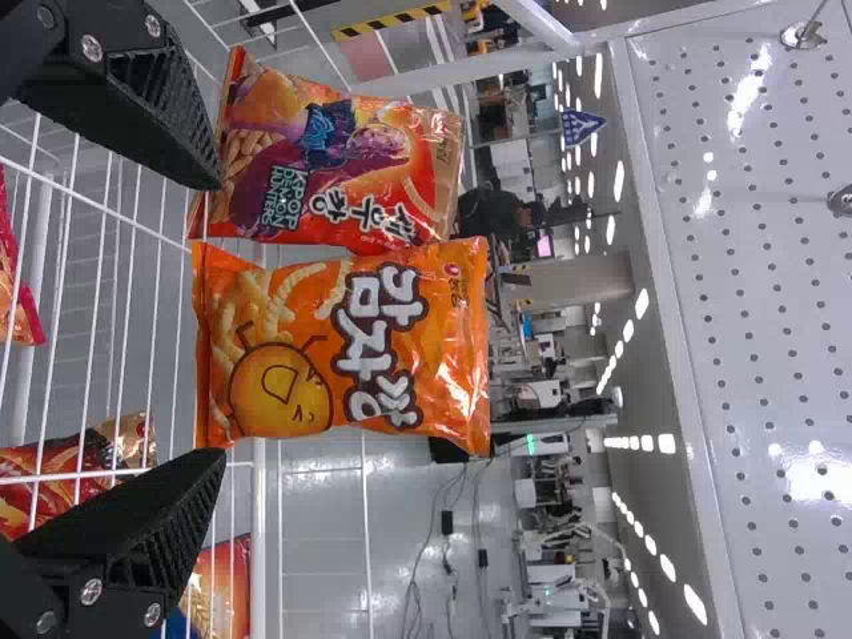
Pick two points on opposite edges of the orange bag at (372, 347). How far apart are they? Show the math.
Physical size ≈ 21.9 cm
Endpoints: (197, 350), (487, 346)
Size in pixels = √((487 - 197)² + (350 - 346)²) = 290 px
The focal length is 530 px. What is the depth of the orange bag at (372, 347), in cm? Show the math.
Depth = focal length × physical size / size in pixels = 530 × 21.9 / 290 = 40.0 cm
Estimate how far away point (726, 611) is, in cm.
33.9
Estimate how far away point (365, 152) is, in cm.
44.3
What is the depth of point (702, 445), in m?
0.36
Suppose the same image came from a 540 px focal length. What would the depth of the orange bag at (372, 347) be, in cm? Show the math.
Depth = focal length × physical size / size in pixels = 540 × 21.9 / 290 = 40.8 cm
